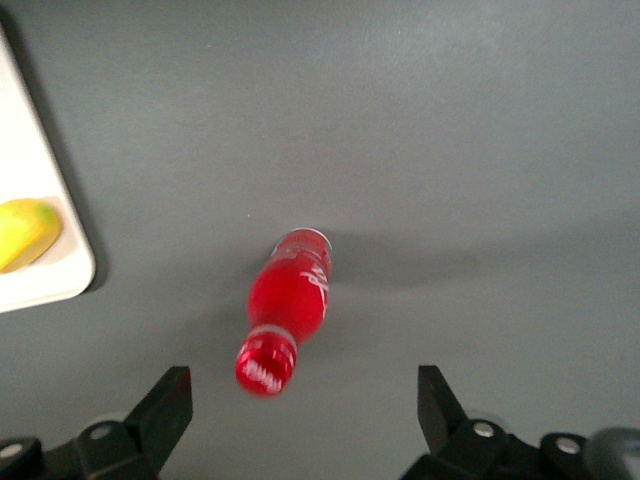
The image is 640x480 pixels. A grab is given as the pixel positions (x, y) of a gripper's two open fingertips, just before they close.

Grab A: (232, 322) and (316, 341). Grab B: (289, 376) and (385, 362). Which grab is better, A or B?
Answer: A

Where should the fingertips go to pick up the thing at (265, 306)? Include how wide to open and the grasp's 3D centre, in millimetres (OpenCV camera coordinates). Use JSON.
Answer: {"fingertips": [[252, 276], [313, 388]], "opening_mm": 69, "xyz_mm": [-20, 48, 196]}

